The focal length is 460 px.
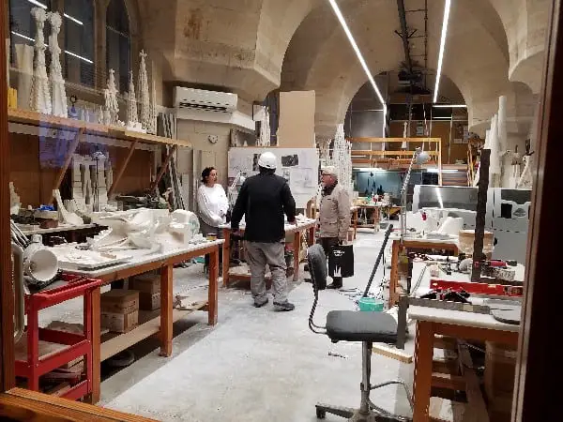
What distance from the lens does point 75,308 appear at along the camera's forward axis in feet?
15.4

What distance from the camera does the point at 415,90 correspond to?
19906mm

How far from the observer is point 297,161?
6.73m

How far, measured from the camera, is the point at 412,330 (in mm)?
2629

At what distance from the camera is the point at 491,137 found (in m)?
8.72

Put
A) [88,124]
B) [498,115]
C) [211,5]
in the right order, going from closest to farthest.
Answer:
1. [88,124]
2. [211,5]
3. [498,115]

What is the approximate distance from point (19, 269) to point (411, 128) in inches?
838

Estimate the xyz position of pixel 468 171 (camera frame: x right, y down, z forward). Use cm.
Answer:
(597, -127, 1453)

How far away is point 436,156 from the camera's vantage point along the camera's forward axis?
15789mm

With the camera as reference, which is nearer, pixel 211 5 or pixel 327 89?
pixel 211 5

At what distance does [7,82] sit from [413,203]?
5301mm

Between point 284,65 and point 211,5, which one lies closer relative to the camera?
point 211,5

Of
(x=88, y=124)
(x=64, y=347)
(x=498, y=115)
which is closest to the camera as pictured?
(x=64, y=347)

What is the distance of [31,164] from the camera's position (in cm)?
475

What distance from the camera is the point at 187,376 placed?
3.19m

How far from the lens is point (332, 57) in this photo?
37.1 feet

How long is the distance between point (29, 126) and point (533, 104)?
8.49 m

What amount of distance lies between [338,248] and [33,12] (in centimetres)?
416

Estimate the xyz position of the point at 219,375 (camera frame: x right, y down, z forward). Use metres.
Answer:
(-0.44, 1.17, 3.23)

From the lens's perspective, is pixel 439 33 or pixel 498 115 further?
pixel 439 33

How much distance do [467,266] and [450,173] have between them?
45.7ft

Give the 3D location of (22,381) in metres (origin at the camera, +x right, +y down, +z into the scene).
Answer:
(-1.29, 0.85, 2.27)

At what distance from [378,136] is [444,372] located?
15.5 m
